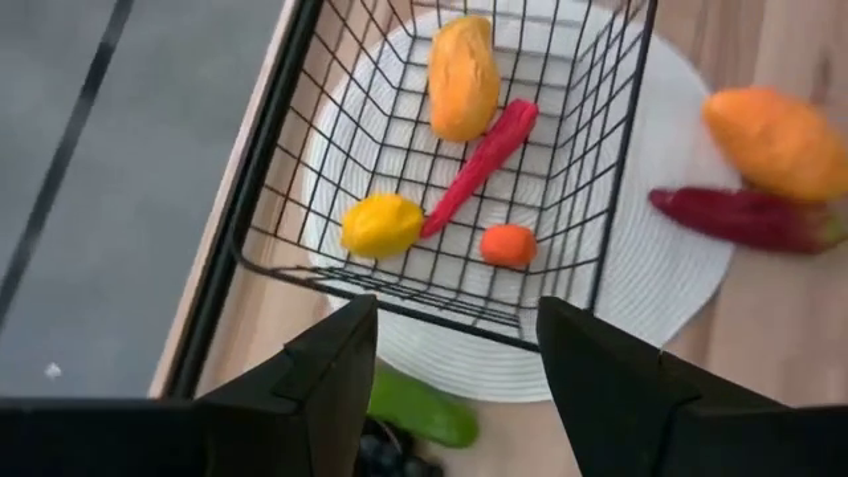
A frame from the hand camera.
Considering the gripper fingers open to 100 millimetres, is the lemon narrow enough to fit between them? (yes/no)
Yes
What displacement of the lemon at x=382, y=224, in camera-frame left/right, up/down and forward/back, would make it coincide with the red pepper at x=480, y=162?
Right by 78 millimetres; up by 50 millimetres; forward by 6 millimetres
